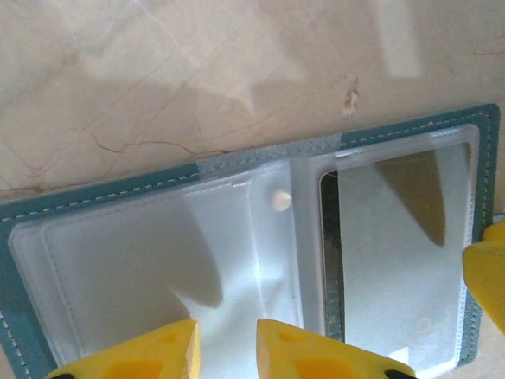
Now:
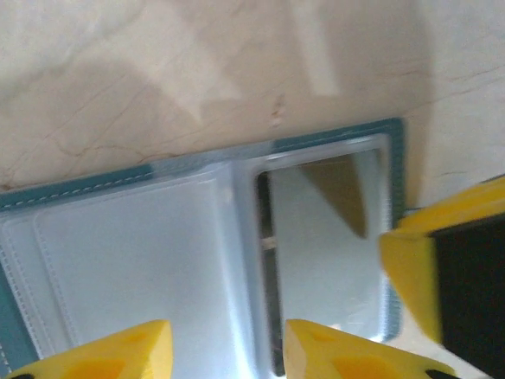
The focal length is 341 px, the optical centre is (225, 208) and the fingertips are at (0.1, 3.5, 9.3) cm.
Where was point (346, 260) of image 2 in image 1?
[421, 276]
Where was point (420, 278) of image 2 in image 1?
out of view
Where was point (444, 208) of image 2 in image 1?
out of view
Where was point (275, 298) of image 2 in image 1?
[336, 318]
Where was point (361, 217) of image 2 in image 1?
[441, 225]
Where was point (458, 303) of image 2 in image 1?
out of view
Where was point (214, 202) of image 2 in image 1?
[265, 207]
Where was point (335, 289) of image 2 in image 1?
[406, 309]
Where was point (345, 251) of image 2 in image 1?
[421, 264]
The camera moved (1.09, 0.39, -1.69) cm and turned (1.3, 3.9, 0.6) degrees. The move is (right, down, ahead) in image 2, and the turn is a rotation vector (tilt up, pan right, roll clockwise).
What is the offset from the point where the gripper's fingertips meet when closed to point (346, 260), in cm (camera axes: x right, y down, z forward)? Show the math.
Same point in image 1: (421, 276)
Lens distortion: small
Without the rotation = (421, 276) rotated by (-1.3, -3.9, -0.6) degrees = (393, 280)
Shift in x = 393 - 346 = 47 px
Pixels from centre = 393 - 225 = 168 px
Depth = (focal length * move right - pixels from centre * move ahead) / shift = (341 * 1.09 - 168 * (-1.69)) / 47 = (371.69 - (-283.92)) / 47 = 655.61 / 47 = 13.9 cm
Right of the camera = (x - centre x) * depth / focal length = (346 - 225) * 13.9 / 341 = 4.9 cm
Down from the camera = (y - centre y) * depth / focal length = (260 - 208) * 13.9 / 341 = 2.1 cm
Offset = (right, down, depth) - fingertips = (4.9, 2.1, 13.9) - (0.1, 3.5, 9.3) = (4.8, -1.4, 4.6) cm
Between the fingers? no
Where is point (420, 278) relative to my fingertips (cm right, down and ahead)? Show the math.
Same point in image 1: out of view, so can't triangulate
Estimated depth: about 10.2 cm
Right of the camera = (x - centre x) * depth / focal length = (420 - 225) * 10.2 / 341 = 5.8 cm
Down from the camera = (y - centre y) * depth / focal length = (278 - 208) * 10.2 / 341 = 2.1 cm
Offset = (right, down, depth) - fingertips = (5.8, 2.1, 10.2) - (0.1, 3.5, 9.3) = (5.7, -1.4, 0.9) cm
Between the fingers? no
